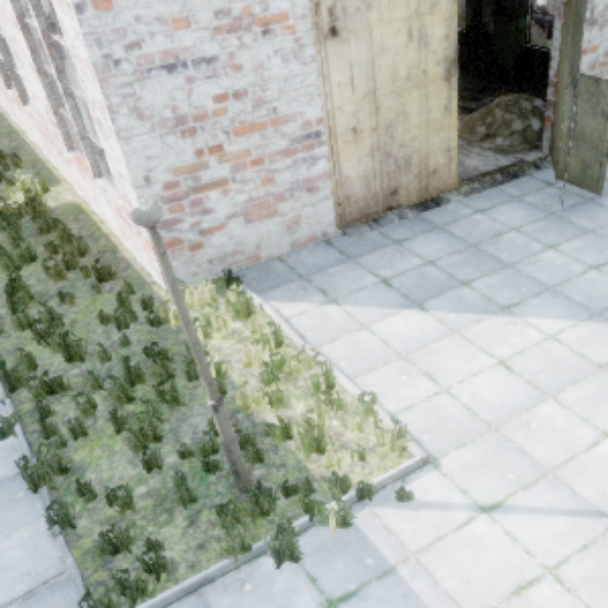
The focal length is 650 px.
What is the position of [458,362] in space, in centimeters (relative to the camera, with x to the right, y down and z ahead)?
(223, 86, 913)

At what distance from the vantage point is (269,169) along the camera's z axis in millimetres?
11919

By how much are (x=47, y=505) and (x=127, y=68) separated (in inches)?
241

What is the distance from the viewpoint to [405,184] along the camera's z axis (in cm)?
1336

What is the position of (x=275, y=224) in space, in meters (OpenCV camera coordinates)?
(-0.42, -1.30, 12.36)

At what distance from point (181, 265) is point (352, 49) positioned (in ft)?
14.9

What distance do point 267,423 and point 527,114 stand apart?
11480 mm

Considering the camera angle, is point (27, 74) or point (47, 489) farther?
point (27, 74)

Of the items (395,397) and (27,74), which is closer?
(395,397)

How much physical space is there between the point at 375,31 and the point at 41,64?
263 inches

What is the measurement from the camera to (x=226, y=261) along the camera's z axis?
40.0 feet

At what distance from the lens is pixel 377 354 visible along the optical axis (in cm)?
957

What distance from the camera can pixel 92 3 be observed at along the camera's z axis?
32.5 ft

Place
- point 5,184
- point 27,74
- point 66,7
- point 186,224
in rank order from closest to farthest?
1. point 66,7
2. point 186,224
3. point 27,74
4. point 5,184

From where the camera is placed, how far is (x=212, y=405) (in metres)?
6.97

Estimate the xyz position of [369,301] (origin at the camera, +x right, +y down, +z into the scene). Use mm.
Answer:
(1117, 28, 10864)

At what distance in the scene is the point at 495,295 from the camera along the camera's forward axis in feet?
34.5

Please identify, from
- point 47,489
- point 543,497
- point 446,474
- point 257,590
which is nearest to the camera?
point 257,590

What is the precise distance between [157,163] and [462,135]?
859 cm

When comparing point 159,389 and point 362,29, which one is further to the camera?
point 362,29

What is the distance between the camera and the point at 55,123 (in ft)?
49.7

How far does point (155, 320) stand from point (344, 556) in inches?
223

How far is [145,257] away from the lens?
12.4 metres
